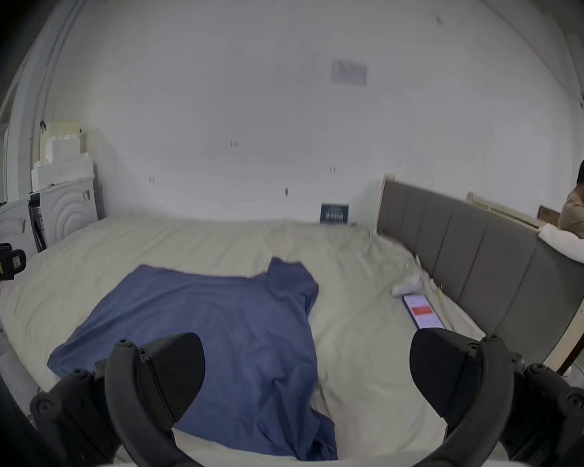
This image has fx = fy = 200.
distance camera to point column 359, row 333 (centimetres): 42.1
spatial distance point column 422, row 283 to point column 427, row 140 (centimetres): 107.0
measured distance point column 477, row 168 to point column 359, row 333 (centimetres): 165.9
